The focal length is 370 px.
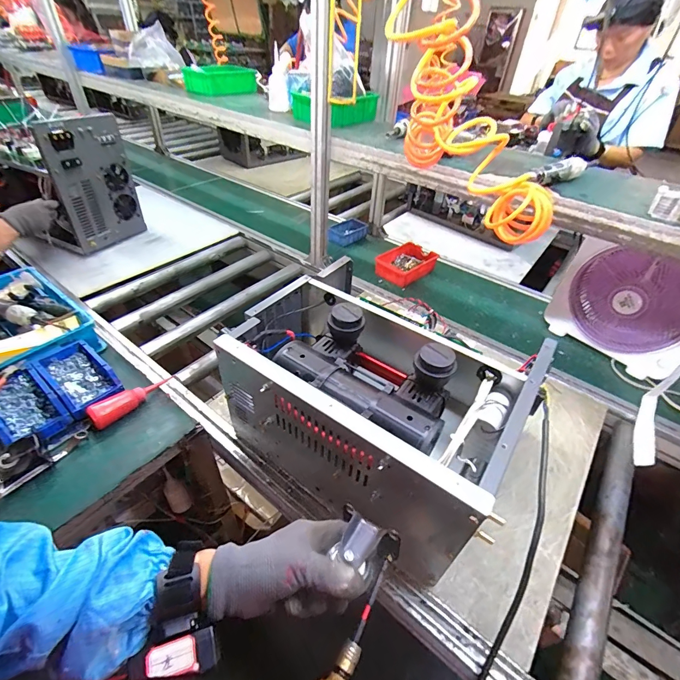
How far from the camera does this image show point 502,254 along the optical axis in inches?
55.21

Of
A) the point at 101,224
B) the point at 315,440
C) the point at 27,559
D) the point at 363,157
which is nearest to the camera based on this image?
the point at 27,559

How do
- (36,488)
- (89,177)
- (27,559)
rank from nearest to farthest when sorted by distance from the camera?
(27,559) < (36,488) < (89,177)

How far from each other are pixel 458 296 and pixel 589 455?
574mm

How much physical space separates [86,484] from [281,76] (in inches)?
49.25

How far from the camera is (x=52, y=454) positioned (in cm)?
67.9

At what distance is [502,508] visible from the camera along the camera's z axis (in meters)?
0.685

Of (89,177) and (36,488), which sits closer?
(36,488)

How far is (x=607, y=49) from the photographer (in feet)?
4.108

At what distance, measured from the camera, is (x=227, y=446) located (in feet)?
2.449

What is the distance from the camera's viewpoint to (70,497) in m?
0.617

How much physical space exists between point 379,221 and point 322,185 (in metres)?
0.409

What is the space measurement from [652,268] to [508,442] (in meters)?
0.708

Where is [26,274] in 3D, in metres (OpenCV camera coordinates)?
(-0.797, -0.167, 0.935)

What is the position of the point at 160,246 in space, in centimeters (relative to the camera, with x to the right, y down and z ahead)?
(-65.6, -33.9, 134.0)

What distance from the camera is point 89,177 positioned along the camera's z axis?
43.59 inches

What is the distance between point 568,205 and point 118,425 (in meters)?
1.015

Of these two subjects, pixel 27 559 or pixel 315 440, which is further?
pixel 315 440

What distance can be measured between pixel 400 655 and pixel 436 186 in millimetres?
1299

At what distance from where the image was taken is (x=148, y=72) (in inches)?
56.36

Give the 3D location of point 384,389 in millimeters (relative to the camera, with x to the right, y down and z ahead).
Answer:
(68, 76, 563)

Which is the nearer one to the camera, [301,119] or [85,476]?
[85,476]

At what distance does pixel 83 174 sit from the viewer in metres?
1.094
